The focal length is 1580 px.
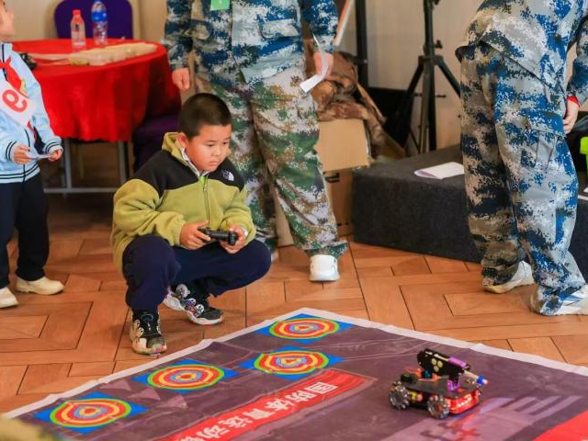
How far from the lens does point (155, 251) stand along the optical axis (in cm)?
417

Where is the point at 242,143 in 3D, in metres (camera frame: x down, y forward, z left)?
(-0.26, 5.34, 0.18)

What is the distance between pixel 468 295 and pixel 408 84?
280 cm

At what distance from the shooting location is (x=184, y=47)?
212 inches

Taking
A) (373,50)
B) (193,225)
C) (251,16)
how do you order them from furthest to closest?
(373,50) → (251,16) → (193,225)

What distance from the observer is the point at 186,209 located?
172 inches

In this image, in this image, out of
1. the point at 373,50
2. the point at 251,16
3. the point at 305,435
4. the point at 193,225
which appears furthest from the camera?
the point at 373,50

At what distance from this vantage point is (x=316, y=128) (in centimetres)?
529

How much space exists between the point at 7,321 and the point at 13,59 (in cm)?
81

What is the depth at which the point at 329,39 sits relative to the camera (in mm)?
5203

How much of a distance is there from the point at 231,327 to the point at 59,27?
4387 mm

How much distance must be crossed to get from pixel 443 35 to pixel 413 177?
162cm

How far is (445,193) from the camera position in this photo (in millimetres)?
5579

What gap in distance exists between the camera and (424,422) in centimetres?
341

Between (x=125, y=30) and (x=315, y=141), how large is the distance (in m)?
3.32

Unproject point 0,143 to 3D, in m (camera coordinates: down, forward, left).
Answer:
(-0.23, 4.68, 0.87)

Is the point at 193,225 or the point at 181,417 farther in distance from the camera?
the point at 193,225

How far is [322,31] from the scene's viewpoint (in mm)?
5191

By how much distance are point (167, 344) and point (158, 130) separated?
6.85 feet

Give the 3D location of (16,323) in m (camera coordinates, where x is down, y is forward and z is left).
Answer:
(0.31, 4.78, 0.84)

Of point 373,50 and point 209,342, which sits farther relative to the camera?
point 373,50

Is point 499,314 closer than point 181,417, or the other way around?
point 181,417

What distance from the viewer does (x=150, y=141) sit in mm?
6346
